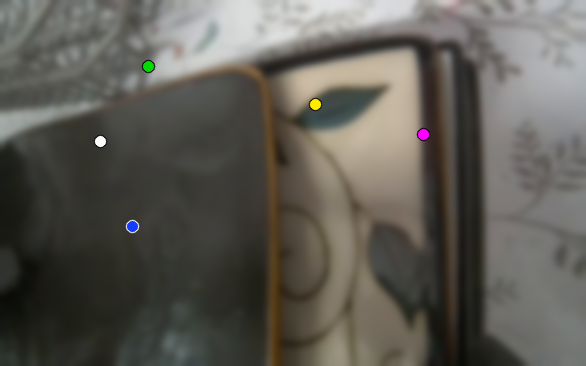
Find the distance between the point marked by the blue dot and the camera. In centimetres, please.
17.0
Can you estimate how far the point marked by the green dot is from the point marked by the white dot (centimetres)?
11.1
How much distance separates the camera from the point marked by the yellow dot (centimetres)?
13.8
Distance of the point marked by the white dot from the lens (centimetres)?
18.6
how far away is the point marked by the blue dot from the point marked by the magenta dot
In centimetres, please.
13.0
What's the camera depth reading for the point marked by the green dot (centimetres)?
27.6
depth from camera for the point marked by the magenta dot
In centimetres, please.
11.2
